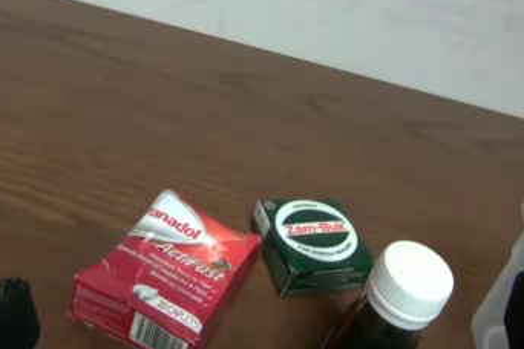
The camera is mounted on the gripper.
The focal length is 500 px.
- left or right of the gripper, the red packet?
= left
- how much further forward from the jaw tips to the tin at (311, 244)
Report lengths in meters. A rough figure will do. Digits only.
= 0.19
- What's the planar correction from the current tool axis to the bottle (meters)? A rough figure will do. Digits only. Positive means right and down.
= 0.06, 0.08
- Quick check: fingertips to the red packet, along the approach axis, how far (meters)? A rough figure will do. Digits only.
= 0.13
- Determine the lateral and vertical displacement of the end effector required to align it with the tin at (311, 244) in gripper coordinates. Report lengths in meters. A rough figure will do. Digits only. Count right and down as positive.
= 0.03, 0.14
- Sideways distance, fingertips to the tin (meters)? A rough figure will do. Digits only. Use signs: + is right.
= 0.03
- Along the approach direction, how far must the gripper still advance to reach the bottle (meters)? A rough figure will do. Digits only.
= 0.07
